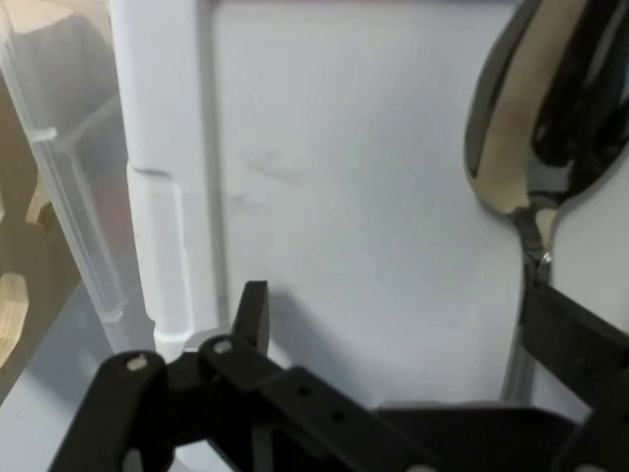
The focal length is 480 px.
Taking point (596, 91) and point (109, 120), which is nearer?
point (596, 91)

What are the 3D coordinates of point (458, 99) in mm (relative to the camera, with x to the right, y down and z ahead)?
(39, -37, 131)

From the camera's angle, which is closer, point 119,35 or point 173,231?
point 119,35

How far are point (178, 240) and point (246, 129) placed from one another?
43mm

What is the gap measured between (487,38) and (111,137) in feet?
0.385

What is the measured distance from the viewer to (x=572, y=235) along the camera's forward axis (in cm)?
15.4

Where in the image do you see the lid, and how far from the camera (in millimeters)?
[360, 164], 142 millimeters

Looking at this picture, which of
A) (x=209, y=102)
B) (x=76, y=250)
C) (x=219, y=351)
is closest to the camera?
(x=219, y=351)

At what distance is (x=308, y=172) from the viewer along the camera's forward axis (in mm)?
143

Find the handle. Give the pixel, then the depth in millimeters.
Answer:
(518, 370), 178 millimeters

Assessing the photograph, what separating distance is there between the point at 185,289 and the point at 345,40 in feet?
0.304

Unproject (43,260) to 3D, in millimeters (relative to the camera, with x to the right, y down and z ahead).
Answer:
(-125, 11, 220)

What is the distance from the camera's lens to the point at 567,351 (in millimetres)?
135

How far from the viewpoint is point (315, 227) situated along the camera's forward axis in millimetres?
153

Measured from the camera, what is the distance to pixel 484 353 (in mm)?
178

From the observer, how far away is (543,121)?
0.132 metres

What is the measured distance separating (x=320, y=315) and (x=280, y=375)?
0.075 meters

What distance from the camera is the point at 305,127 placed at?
0.137 metres

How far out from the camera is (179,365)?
0.378 feet

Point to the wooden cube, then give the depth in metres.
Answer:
(12, 246), 0.189 metres
